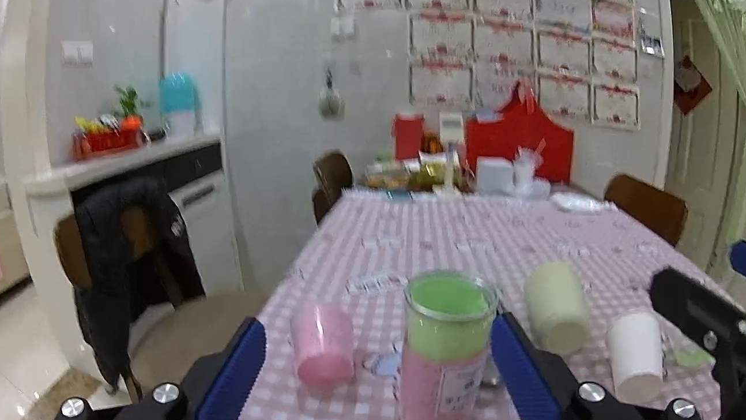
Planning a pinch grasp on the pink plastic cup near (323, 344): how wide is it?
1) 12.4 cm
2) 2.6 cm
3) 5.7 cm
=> 3) 5.7 cm
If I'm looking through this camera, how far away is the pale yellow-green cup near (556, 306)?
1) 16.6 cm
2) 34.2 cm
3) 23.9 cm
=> 2) 34.2 cm
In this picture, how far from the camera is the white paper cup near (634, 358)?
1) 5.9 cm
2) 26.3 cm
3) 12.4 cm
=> 2) 26.3 cm
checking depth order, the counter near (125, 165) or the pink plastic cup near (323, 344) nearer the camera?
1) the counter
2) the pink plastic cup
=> 2) the pink plastic cup
